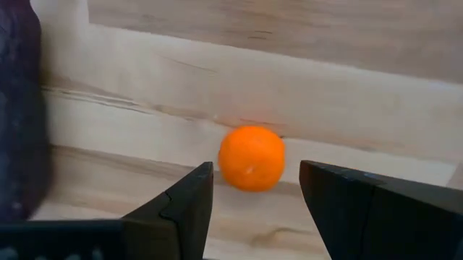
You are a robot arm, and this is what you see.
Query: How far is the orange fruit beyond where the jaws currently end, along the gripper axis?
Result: About 1.4 inches
